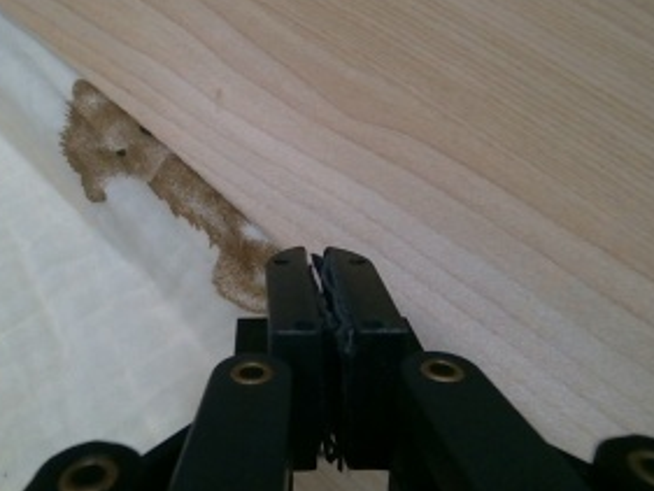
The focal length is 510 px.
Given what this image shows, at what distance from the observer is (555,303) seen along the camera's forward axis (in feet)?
0.433

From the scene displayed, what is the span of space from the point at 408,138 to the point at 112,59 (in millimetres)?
101

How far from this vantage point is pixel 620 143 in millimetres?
155

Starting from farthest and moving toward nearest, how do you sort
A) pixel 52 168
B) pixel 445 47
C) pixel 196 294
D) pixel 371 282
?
pixel 445 47
pixel 52 168
pixel 196 294
pixel 371 282

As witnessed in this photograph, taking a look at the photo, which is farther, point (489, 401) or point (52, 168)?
point (52, 168)

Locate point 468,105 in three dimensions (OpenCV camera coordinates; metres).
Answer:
(0.042, -0.042, 0.160)

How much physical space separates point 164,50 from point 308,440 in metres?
0.142

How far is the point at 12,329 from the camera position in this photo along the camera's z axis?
0.399 feet

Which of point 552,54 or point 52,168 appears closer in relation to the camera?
point 52,168

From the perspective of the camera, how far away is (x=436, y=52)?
16.9 centimetres

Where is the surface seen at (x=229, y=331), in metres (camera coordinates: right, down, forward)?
(-0.022, 0.019, 0.110)

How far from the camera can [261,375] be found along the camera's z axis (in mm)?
70

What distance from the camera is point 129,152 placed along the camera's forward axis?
0.147 m

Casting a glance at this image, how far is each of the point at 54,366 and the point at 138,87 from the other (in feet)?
0.299

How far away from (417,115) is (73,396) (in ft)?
0.406

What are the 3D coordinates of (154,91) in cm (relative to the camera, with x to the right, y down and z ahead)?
(-5.5, -4.9, 15.8)

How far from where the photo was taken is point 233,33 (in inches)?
6.72

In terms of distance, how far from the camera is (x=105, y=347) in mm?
108

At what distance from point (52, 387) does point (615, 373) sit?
0.134 m

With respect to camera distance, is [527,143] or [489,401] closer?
[489,401]

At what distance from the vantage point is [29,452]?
109 millimetres

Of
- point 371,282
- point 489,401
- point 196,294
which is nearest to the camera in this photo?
point 489,401

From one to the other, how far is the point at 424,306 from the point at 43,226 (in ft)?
0.349
